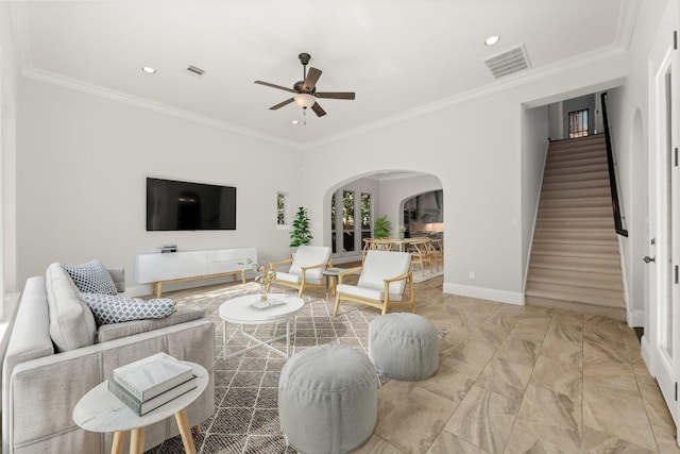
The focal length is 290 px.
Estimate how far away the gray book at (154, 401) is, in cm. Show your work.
Opposite edges: (108, 387), (198, 385)
Physical span ≈ 35.2 cm
Span in the image = √((198 - 108)² + (387 - 385)²) = 90 px
Depth = focal length × physical span / span in the image = 290 × 35.2 / 90 = 113.4 cm
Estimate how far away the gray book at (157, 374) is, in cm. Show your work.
Opposite edges: (123, 388), (186, 363)
Physical span ≈ 27.4 cm
Span in the image = √((186 - 123)² + (388 - 363)²) = 68 px
Depth = focal length × physical span / span in the image = 290 × 27.4 / 68 = 116.9 cm
